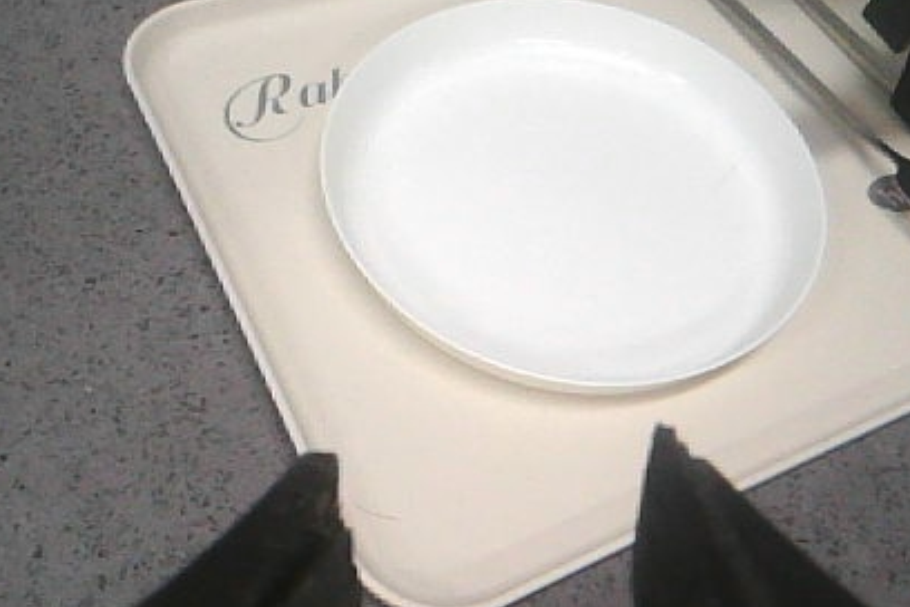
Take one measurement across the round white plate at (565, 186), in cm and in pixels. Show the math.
True span ~ 18.1 cm
Opposite edges: (323, 153), (824, 237)
Span in pixels = sqrt((824 - 323)**2 + (237 - 153)**2) = 508 px
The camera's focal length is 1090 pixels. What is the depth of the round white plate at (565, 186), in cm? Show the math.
Depth = focal length * true span / span in pixels = 1090 * 18.1 / 508 = 38.8 cm
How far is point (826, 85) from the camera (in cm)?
46.2
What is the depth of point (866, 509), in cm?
34.8
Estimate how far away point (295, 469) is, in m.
0.117
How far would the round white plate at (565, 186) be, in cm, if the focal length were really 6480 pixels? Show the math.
Depth = focal length * true span / span in pixels = 6480 * 18.1 / 508 = 230.9 cm
